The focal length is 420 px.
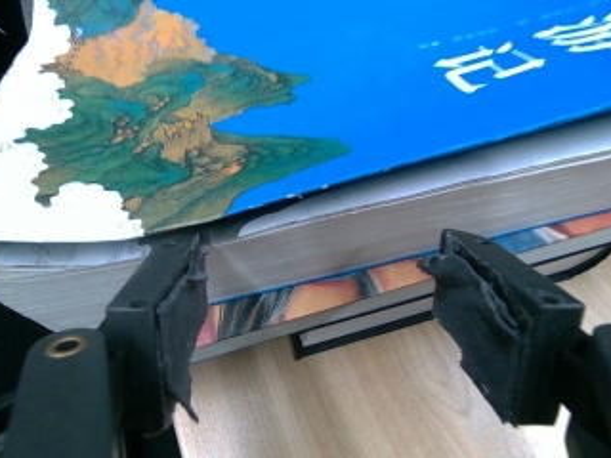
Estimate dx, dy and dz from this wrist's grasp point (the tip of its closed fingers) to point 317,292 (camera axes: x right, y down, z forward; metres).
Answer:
(0.000, 0.014, 0.020)

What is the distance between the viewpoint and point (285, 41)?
5.68 inches

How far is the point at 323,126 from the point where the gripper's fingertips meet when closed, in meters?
0.035

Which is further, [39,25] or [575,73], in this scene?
[39,25]

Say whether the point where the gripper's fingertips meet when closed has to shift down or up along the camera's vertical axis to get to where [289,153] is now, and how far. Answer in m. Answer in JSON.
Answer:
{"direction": "up", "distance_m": 0.027}

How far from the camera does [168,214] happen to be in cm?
8.6

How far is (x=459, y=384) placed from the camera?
0.612 ft

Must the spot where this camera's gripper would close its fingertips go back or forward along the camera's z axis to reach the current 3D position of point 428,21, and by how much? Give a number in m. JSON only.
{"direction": "forward", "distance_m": 0.030}

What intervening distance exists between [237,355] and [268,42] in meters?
0.133

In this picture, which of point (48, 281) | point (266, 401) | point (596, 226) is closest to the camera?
point (48, 281)

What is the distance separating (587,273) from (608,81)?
13.5 centimetres

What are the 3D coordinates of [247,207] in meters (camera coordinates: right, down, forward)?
(-0.014, -0.005, 0.101)

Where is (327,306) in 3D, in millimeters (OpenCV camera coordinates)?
(7, 24, 131)

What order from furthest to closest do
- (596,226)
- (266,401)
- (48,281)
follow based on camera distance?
(266,401)
(596,226)
(48,281)

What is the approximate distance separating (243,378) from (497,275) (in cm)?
13.7

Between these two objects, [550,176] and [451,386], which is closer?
[550,176]

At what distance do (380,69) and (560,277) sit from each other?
5.87 inches

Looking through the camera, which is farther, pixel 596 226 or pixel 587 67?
pixel 596 226

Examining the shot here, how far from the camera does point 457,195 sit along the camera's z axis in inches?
4.40

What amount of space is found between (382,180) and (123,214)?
0.215 feet

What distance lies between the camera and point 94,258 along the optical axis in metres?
0.103

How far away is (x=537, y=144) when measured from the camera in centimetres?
11.3

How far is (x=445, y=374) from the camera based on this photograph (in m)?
0.188

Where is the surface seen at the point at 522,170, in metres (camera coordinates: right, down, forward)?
(0.057, -0.015, 0.112)

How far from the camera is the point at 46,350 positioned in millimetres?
62

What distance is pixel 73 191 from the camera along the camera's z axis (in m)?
0.104
